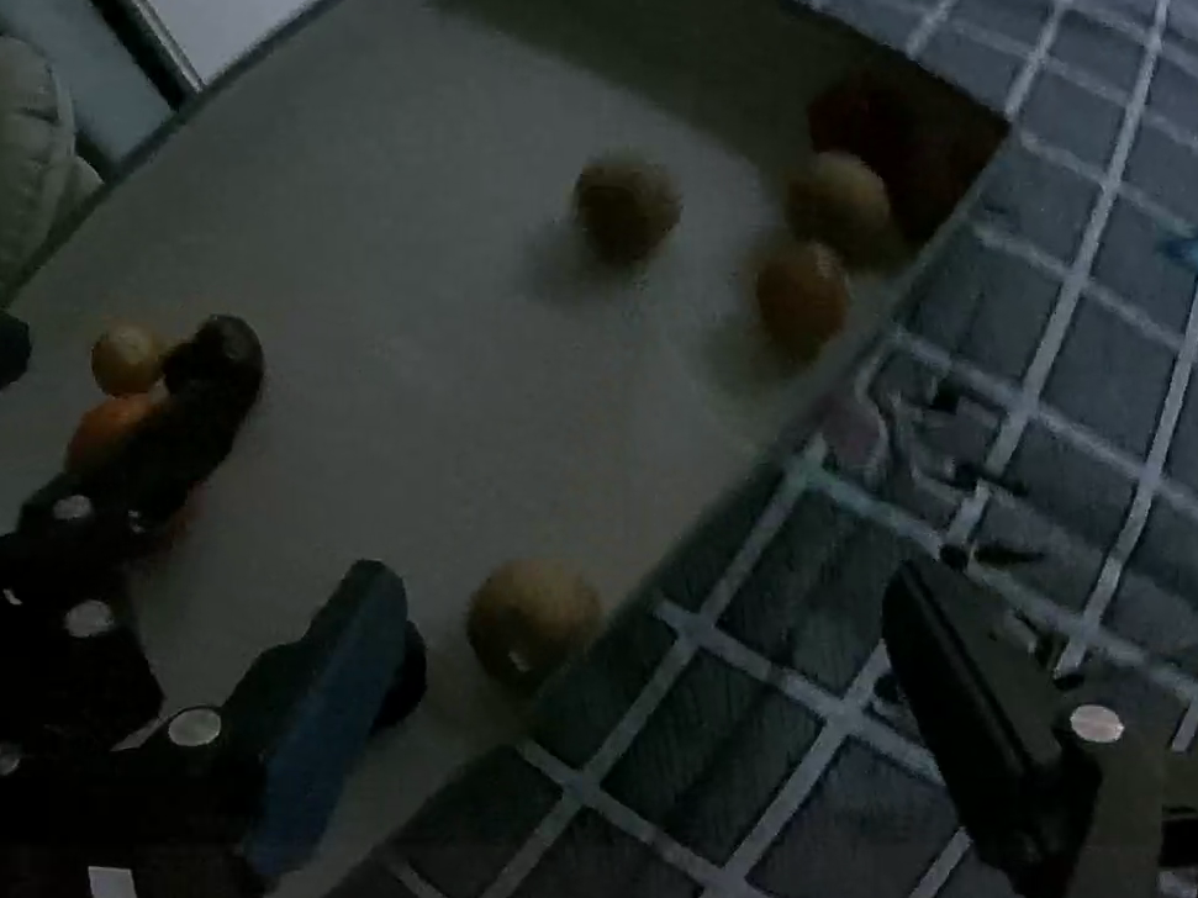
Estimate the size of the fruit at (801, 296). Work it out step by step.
Actual span ~ 2.3 cm
Opposite edges: (766, 261), (837, 332)
Apparent span = sqrt((837 - 766)**2 + (332 - 261)**2) = 100 px
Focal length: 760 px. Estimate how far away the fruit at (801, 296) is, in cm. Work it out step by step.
Distance = focal length * actual span / apparent span = 760 * 2.3 / 100 = 17.5 cm
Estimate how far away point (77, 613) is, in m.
0.08
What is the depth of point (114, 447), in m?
0.12
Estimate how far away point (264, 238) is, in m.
0.21
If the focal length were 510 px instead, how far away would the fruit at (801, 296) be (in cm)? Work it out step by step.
Distance = focal length * actual span / apparent span = 510 * 2.3 / 100 = 11.7 cm
